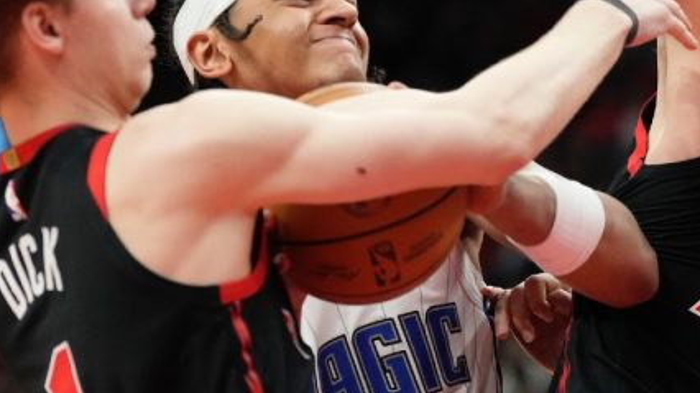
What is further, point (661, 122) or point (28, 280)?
point (661, 122)

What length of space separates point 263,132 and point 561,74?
0.87 meters

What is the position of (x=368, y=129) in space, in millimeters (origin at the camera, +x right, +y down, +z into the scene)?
(36, -130, 6434)

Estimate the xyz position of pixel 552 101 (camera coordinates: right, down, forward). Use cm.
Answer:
(41, -19, 680)

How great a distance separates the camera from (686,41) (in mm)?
7435

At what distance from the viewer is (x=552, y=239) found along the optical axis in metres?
7.58

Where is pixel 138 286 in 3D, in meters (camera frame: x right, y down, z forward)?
(-0.41, 0.17, 6.45)

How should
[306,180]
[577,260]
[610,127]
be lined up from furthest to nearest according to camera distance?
1. [610,127]
2. [577,260]
3. [306,180]

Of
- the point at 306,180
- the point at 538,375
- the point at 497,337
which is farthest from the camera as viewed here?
the point at 538,375

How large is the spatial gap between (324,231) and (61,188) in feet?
1.84

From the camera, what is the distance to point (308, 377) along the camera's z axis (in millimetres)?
6941

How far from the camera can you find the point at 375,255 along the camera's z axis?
271 inches

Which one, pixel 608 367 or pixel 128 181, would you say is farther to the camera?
pixel 608 367

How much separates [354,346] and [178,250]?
2.32m

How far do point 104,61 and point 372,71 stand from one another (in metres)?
3.10

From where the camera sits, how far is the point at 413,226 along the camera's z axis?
22.6ft

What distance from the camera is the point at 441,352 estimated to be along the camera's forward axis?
879cm

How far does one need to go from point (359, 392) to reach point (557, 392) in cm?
66

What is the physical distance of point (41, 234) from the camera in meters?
6.74

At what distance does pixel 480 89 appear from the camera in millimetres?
6688

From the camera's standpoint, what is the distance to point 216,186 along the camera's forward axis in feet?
20.6

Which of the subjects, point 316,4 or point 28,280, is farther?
point 316,4

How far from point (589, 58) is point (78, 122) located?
108cm
